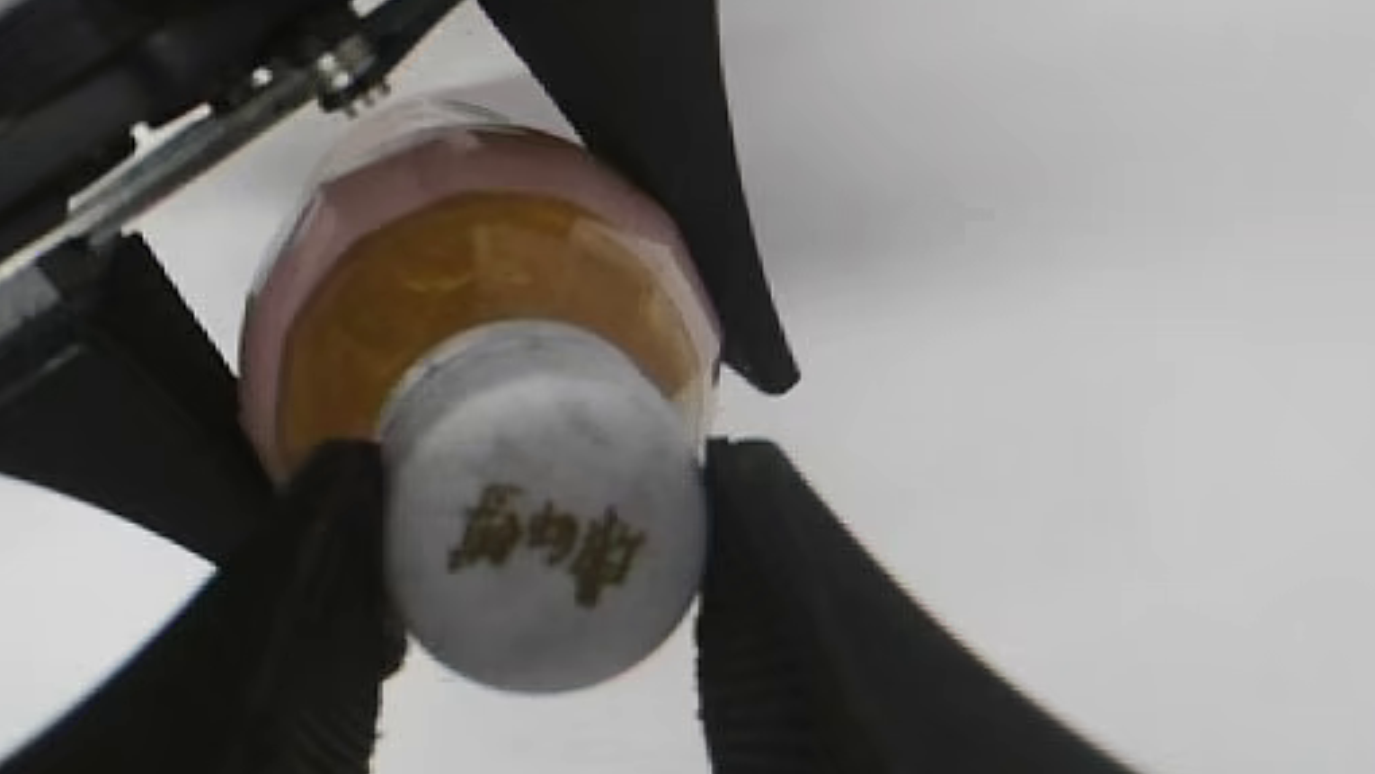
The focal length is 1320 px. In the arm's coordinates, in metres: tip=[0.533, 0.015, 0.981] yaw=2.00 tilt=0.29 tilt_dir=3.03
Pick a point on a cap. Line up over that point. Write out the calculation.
Cap: at (540, 538)
Going straight down, the gripper lands at: (546, 544)
Gap right in the picture ≈ -0.002 m
Gap up in the picture ≈ 0.003 m
Picture right, in the arm's axes = (cos(yaw), sin(yaw)) = (cos(2.00), sin(2.00)) = (-0.416, 0.909)
Picture up, in the arm's axes = (-sin(yaw), cos(yaw)) = (-0.909, -0.416)
Move = gap right * picture right + gap up * picture up = -0.002 * (-0.416, 0.909) + 0.003 * (-0.909, -0.416) = (-0.002, -0.003) m
Goal = tip + move = (0.533, 0.015) + (-0.002, -0.003) = (0.531, 0.012) m
Length of the move = sqrt((-0.002)^2 + (-0.003)^2) = 0.004 m
Lined up before moving (within 0.02 m)? 0.004 < 0.02, so yes
